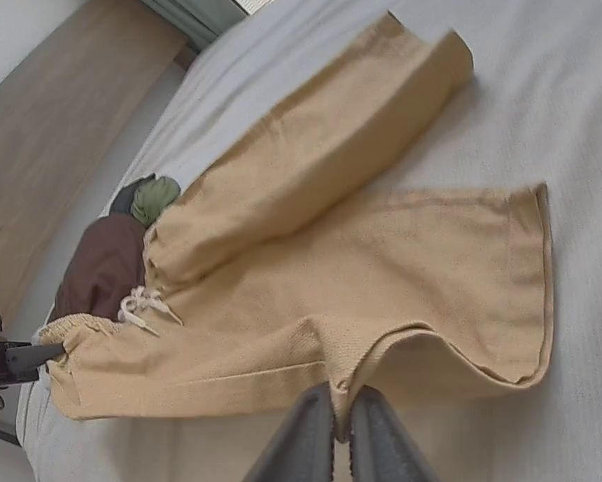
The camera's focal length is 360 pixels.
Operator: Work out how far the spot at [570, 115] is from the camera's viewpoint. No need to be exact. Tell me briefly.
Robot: The spot at [570, 115] sits 18 centimeters from the camera.
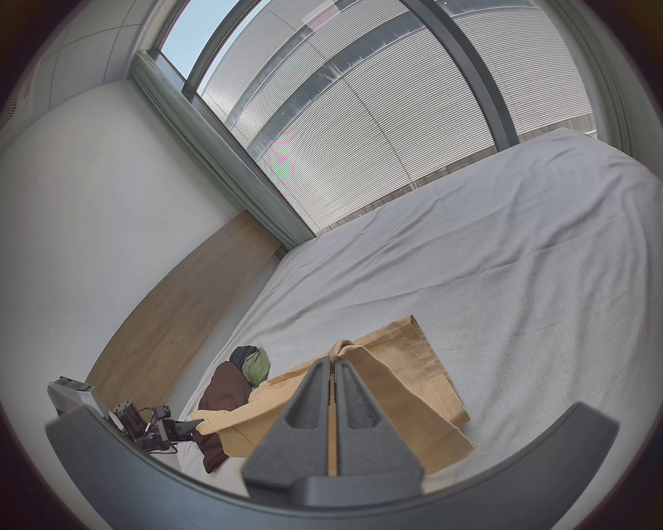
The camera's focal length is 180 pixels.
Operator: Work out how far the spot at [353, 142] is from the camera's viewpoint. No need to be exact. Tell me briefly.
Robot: The spot at [353, 142] sits 88 centimeters from the camera.
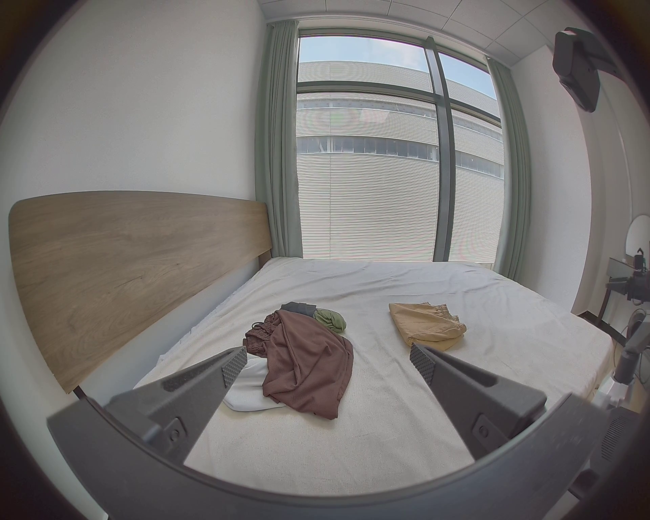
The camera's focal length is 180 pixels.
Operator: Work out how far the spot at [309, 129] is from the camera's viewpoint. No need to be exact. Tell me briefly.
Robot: The spot at [309, 129] sits 135 centimeters from the camera.
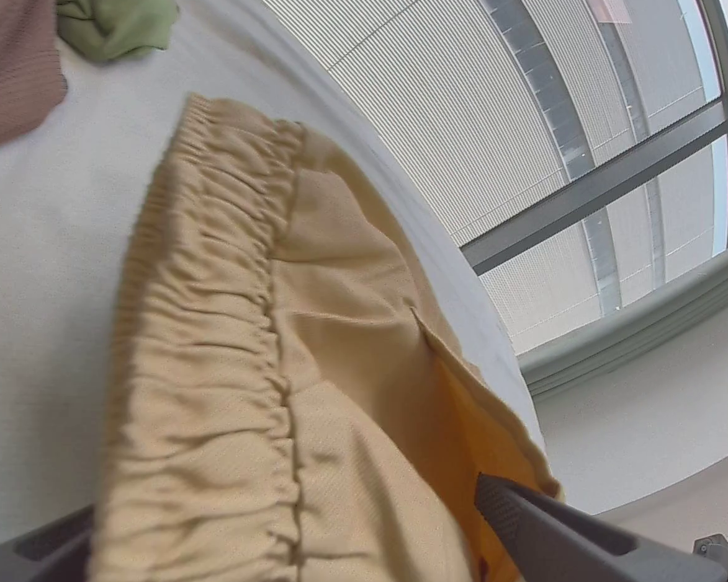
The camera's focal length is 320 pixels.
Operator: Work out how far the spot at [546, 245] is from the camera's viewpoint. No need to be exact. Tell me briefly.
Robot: The spot at [546, 245] sits 137 centimeters from the camera.
